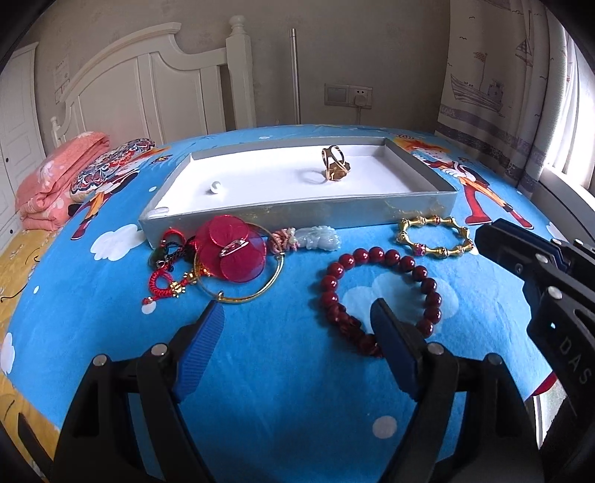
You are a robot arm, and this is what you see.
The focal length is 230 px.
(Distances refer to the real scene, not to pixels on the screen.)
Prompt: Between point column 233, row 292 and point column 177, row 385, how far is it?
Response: 89mm

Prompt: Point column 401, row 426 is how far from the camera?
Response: 77mm

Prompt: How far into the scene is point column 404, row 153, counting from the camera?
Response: 264mm

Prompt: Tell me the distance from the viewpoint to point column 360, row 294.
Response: 141mm

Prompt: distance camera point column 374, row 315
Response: 109mm

